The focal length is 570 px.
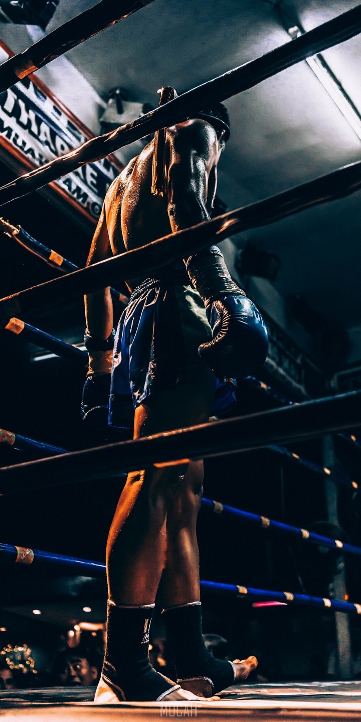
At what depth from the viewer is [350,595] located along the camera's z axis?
4.27m

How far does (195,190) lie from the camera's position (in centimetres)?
112

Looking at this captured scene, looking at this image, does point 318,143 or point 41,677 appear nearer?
point 41,677

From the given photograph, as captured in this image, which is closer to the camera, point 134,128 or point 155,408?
point 134,128

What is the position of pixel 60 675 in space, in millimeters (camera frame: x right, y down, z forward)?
(-511, 1343, 2455)

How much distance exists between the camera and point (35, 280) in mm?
3205

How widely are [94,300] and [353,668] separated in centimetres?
369

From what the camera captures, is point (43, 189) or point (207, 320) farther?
point (43, 189)

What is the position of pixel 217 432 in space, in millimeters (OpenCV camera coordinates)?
(36, 70, 555)

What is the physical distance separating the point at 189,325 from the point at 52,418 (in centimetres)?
225

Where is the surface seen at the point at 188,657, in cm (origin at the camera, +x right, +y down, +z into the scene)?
(2, 63, 121)

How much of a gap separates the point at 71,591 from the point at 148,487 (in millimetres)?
1971

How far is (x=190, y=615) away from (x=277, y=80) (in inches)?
111

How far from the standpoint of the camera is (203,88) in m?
0.73

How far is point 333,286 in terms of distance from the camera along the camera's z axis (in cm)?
482

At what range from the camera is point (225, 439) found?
55 centimetres

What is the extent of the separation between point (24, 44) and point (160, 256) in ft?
7.94

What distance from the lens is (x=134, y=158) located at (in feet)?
5.04

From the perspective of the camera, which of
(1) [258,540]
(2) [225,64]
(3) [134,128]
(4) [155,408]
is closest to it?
(3) [134,128]

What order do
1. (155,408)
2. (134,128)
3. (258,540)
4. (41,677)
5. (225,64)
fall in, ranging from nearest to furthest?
(134,128) < (155,408) < (41,677) < (225,64) < (258,540)

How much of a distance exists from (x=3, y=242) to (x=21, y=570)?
1547 millimetres

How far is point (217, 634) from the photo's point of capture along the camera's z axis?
11.8 feet

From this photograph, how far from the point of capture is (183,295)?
4.29ft
